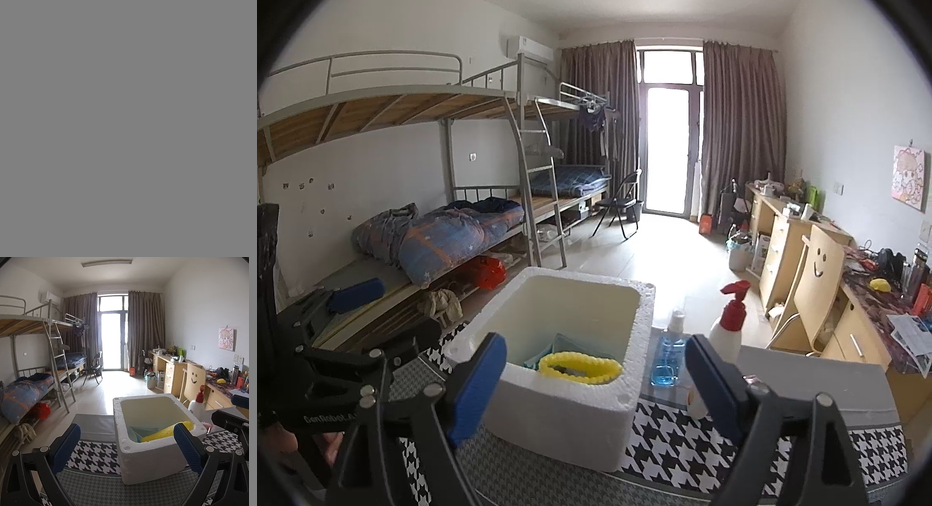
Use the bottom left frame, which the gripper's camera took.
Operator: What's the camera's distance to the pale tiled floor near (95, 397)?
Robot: 7.4 feet.
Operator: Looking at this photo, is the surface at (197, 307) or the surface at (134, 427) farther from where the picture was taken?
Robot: The surface at (197, 307).
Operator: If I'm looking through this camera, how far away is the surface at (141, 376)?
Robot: 11.0 feet.
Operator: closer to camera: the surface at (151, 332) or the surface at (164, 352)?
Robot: The surface at (164, 352).
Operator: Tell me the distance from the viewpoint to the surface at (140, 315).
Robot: 10.7 feet.
